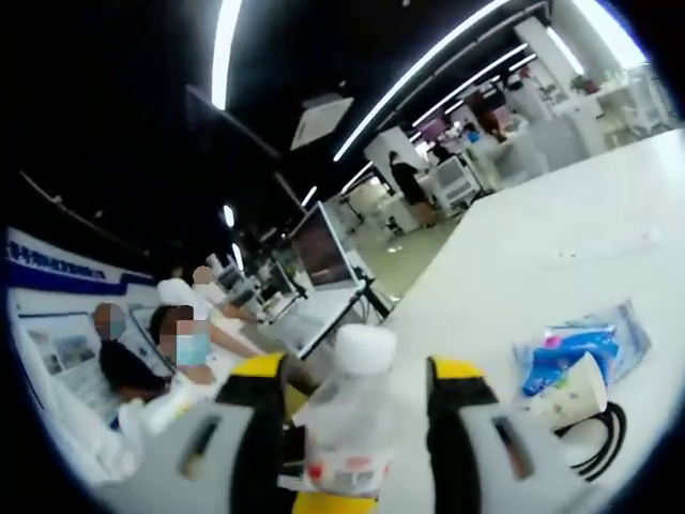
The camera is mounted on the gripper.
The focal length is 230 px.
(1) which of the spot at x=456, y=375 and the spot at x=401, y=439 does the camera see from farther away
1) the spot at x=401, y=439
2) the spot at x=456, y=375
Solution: 1
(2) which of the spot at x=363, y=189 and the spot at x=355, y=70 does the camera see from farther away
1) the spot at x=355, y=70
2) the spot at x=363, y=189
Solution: 2
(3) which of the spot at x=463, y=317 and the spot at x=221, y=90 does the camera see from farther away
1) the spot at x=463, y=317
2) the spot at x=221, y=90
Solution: 2
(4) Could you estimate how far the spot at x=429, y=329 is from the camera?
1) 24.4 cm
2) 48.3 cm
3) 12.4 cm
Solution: 2
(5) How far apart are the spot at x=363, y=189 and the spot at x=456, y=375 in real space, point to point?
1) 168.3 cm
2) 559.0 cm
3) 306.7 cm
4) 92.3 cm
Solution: 2
